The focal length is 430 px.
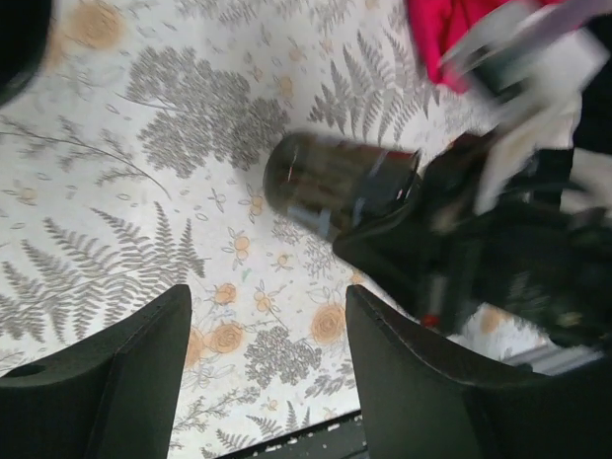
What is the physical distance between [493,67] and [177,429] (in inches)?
13.49

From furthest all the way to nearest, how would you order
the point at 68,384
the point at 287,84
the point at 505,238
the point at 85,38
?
the point at 287,84 → the point at 85,38 → the point at 505,238 → the point at 68,384

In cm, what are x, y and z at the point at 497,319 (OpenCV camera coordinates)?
(24.9, 11.8, 56.8)

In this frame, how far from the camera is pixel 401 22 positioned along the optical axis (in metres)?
0.390

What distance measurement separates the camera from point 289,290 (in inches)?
14.98

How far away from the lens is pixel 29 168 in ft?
0.835

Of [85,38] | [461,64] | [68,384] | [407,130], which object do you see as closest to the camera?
[68,384]

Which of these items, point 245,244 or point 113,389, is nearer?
point 113,389

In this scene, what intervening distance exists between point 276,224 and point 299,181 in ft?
0.234

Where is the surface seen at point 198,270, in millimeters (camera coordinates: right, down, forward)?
(-85, 33, 329)

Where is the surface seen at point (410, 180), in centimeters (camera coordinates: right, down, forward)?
(6.0, -2.8, 25.1)

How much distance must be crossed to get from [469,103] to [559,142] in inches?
5.23

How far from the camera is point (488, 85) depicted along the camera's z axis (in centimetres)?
17.6

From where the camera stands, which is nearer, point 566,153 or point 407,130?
point 407,130

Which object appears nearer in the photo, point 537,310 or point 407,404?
point 407,404

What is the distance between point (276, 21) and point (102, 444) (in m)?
0.323

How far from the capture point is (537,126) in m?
0.185

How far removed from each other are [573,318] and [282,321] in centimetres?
24.3

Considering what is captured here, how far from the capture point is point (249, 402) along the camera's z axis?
380mm

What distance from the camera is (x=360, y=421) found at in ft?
1.522

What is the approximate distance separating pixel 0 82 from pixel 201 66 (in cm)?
18.5

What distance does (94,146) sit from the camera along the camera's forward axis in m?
0.273

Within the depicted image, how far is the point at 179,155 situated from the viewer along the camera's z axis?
0.304 m
